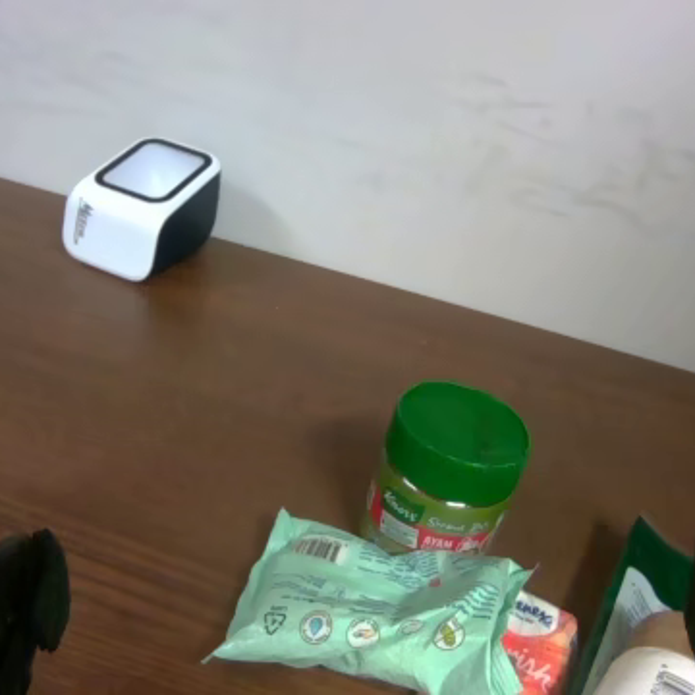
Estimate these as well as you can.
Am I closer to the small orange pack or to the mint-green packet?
The mint-green packet sits closer.

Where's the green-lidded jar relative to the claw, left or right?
The green-lidded jar? right.

